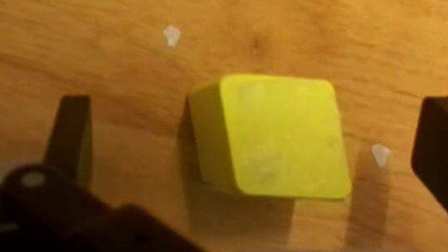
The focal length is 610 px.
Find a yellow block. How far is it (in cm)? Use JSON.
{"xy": [266, 122], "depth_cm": 16.5}
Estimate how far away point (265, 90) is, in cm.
16.6
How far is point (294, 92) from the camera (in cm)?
16.8
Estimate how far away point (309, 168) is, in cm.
16.5
